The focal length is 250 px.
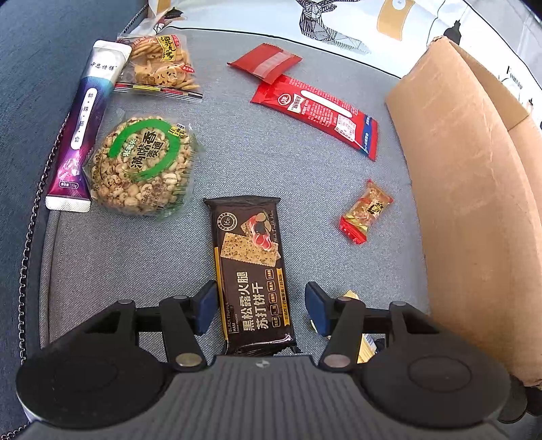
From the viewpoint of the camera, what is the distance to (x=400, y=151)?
0.255 m

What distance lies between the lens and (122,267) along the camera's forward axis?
0.155 metres

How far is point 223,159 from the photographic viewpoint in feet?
0.655

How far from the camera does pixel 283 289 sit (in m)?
0.158

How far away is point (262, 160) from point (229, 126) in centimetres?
4.5

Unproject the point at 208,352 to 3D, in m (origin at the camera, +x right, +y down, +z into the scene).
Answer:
(-0.037, 0.083, 0.150)

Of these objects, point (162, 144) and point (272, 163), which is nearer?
point (162, 144)

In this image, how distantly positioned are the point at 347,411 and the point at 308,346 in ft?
0.434

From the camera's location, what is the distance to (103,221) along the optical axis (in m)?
0.163

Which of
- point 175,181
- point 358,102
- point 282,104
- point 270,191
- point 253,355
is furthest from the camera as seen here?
point 358,102

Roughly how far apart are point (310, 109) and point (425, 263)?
0.628 ft

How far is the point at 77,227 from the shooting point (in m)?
0.152

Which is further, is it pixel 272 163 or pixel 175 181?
pixel 272 163

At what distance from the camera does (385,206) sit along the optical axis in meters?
0.207

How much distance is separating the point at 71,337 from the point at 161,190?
0.116 metres

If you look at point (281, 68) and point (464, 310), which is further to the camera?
point (281, 68)

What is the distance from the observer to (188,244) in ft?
0.564

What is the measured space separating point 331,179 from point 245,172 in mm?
77

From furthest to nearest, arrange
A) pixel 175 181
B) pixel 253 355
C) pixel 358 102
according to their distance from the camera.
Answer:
pixel 358 102 > pixel 175 181 > pixel 253 355

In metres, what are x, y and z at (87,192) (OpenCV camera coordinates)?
(-0.137, -0.027, 0.159)

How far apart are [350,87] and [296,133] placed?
0.409 ft

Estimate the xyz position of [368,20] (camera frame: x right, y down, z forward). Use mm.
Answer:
(188, -373, 313)

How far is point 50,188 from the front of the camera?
140 mm
